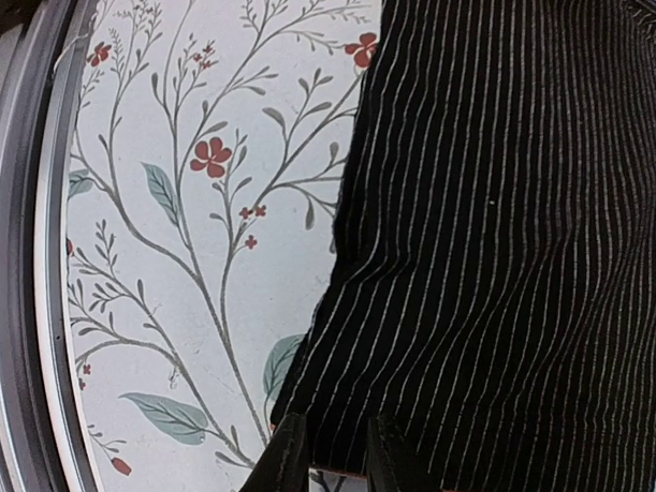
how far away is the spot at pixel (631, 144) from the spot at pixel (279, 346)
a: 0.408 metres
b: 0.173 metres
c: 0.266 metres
b
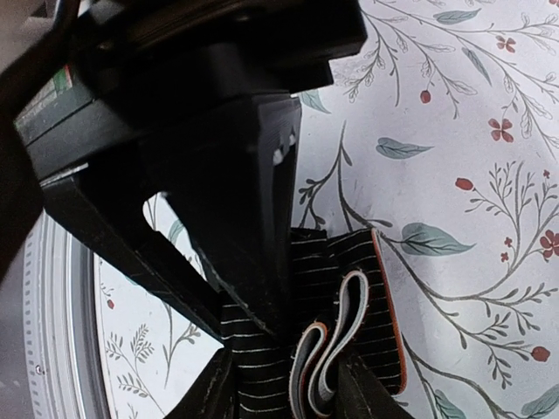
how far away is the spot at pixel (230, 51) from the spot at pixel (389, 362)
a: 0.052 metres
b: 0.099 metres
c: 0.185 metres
b
